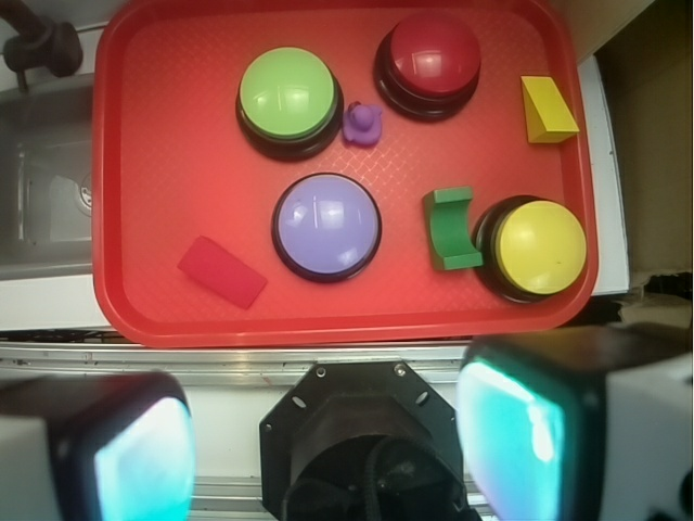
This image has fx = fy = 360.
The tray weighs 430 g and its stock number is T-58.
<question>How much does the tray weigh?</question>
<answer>The tray weighs 430 g.</answer>
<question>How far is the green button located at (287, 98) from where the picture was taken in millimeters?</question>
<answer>253 mm</answer>
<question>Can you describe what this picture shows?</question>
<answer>A red tray beside a sink holds four round push buttons, three blocks and a small purple toy, with a robot gripper's fingers at the bottom of the view.</answer>
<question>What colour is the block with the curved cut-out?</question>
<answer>Green.</answer>
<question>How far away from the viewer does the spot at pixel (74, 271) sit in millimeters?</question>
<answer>292 mm</answer>
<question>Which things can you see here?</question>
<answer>A tray, four round buttons, three blocks, a small toy, part of a sink and gripper fingers.</answer>
